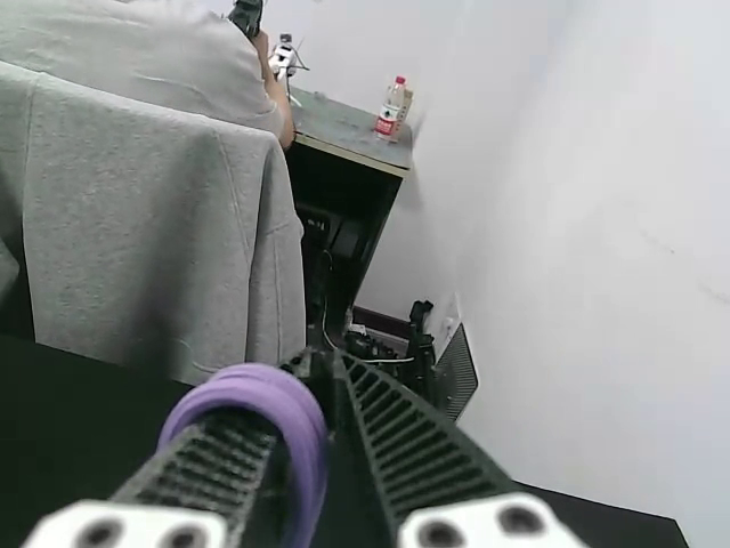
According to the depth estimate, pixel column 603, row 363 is 84.8 centimetres from the camera.
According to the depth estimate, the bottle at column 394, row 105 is 173.1 centimetres from the camera.
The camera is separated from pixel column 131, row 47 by 69.9 centimetres.
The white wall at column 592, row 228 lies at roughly 99.2 centimetres from the camera.
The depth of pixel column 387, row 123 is 175.7 centimetres.
